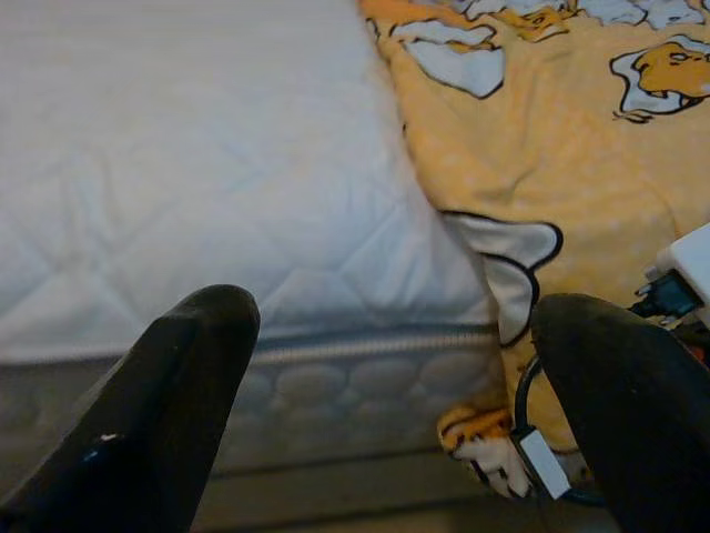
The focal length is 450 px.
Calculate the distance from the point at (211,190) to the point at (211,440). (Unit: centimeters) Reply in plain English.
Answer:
The actual distance between the point at (211,190) and the point at (211,440) is close to 33.7 cm.
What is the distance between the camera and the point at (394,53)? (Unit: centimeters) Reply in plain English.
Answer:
The range from the camera to the point at (394,53) is 50.7 cm.
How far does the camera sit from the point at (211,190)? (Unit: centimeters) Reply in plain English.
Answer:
Seen from the camera, the point at (211,190) lies at a depth of 38.5 cm.
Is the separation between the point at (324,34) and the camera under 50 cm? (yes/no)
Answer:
No
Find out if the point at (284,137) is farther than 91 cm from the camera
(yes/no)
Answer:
No
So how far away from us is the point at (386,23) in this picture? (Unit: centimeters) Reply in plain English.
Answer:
The estimated depth of the point at (386,23) from the camera is 61.6 cm.
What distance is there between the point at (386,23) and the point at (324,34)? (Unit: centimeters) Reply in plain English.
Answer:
The real-world distance between the point at (386,23) and the point at (324,34) is approximately 8.8 cm.
